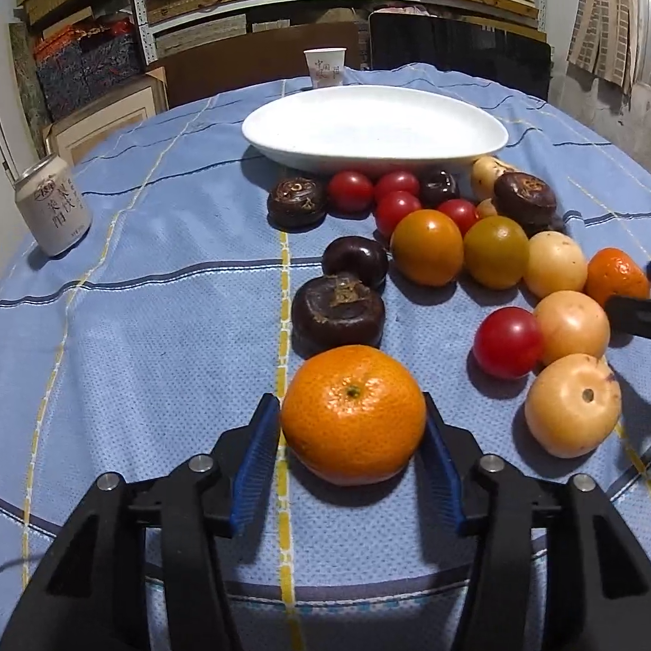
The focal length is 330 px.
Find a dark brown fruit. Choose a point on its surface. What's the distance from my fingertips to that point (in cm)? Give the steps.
Where the fingertips would meet: at (344, 406), depth ≈ 13.1 cm
Dark brown fruit: at (357, 255), depth ≈ 15.2 cm
Ahead = object depth - fingertip depth = 15.2 - 13.1 = 2.1 cm
Right of the fingertips ≈ 0.6 cm
Down from the fingertips ≈ -6.6 cm
Distance = √(ahead² + right² + down²) = √(2.1² + 0.6² + (-6.6)²) = 7.0 cm
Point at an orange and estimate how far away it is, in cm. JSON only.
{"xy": [354, 408], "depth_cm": 8.8}
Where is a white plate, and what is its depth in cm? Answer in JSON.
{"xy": [372, 129], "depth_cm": 30.3}
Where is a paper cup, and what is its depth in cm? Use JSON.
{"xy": [324, 64], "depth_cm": 42.3}
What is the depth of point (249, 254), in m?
0.192
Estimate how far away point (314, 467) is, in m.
0.092
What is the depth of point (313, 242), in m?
0.196
